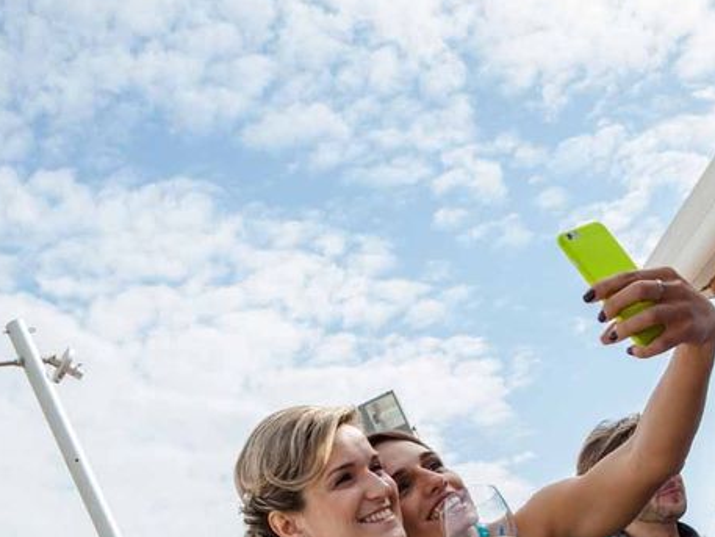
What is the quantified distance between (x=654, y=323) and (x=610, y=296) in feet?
0.33

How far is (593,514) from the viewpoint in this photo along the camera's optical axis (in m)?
2.66

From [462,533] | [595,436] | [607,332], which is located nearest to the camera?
[607,332]

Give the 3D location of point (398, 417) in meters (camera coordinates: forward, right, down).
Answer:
(8.74, 0.33, 1.21)

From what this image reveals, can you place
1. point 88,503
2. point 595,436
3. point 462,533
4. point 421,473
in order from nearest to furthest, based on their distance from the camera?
point 462,533 < point 421,473 < point 595,436 < point 88,503

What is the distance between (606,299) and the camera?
2078 mm

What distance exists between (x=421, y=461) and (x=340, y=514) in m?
0.33

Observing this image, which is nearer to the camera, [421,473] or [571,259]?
[571,259]

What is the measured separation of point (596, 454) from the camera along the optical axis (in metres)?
4.56

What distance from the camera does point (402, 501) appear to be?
9.94ft

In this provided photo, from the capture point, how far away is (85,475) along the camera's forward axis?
9.87 metres

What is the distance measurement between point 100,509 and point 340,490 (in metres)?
7.25

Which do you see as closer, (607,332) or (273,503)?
(607,332)

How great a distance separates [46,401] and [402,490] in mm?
7833

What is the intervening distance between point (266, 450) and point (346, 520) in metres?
0.34

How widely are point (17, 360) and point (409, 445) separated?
798cm

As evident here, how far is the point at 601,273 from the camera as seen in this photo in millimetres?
2165

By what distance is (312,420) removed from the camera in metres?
3.06

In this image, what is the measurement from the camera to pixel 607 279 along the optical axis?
207cm

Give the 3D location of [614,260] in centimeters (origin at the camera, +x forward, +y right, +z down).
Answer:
(218, 52, -2)

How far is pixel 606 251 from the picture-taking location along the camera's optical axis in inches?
86.4

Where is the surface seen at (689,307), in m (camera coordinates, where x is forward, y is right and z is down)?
(2.17, 0.67, 0.08)
